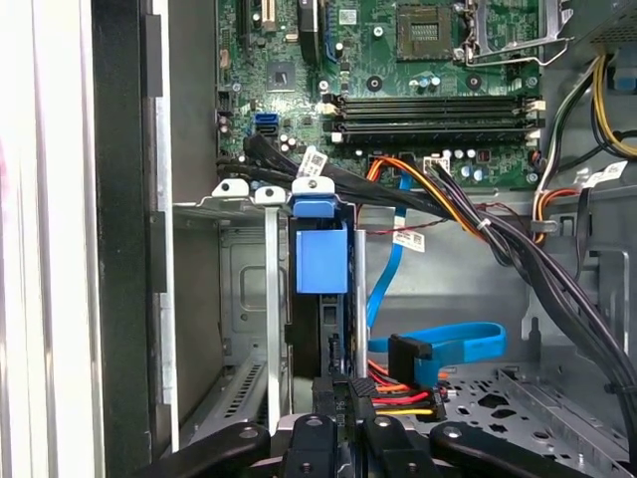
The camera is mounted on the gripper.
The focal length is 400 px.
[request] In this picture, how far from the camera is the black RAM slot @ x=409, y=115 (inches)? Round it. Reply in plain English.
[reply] The black RAM slot @ x=409, y=115 appears at a camera distance of 12 inches.
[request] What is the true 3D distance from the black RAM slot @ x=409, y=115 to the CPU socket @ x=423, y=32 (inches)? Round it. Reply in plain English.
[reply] The distance of the black RAM slot @ x=409, y=115 from the CPU socket @ x=423, y=32 is about 3 inches.
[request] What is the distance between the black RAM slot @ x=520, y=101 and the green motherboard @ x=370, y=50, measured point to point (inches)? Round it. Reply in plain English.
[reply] The straight-line distance between the black RAM slot @ x=520, y=101 and the green motherboard @ x=370, y=50 is 5 inches.
